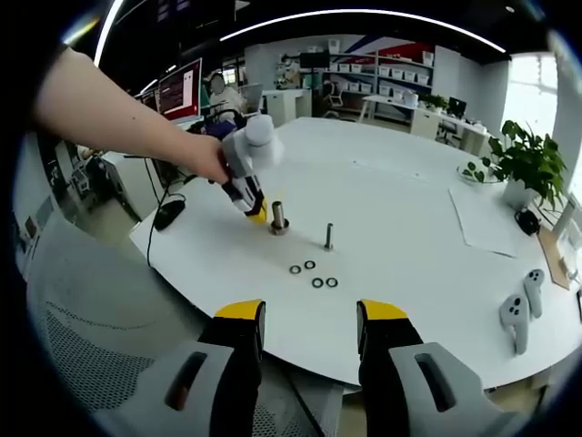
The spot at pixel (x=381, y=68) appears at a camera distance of 140.6 inches.
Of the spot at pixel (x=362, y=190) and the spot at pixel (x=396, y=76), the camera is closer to the spot at pixel (x=362, y=190).
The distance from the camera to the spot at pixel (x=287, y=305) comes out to 10.6 inches.
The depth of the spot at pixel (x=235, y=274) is 12.4 inches.
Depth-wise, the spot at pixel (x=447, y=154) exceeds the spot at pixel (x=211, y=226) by 13.1 inches.
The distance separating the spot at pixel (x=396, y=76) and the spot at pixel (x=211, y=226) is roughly 213.7 inches.
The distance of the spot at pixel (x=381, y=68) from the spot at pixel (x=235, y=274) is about 219.7 inches.
